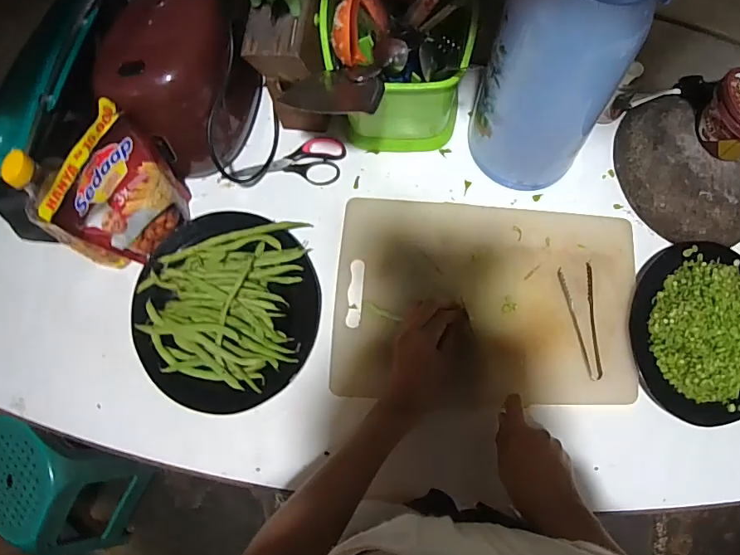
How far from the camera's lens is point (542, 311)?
1.768ft

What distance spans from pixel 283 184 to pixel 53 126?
0.968ft

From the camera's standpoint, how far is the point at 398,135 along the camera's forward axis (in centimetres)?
59.4

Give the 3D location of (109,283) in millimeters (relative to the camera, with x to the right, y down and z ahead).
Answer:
(-321, 8, 567)

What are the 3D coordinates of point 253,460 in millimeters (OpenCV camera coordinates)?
(-134, 199, 531)

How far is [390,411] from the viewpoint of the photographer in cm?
46.9

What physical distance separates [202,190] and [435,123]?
300 mm

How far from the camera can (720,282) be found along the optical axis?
493 millimetres

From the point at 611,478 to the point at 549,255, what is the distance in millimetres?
270

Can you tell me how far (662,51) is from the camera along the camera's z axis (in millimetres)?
513

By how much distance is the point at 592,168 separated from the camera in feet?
1.962

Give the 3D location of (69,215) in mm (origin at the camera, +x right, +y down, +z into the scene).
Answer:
(-309, -59, 450)

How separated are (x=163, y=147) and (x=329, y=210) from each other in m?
0.211

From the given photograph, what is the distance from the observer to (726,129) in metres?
0.464

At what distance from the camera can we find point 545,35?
0.362m

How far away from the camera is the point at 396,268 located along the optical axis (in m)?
0.572

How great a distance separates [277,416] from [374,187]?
28.6 centimetres

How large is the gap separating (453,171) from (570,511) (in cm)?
40.7
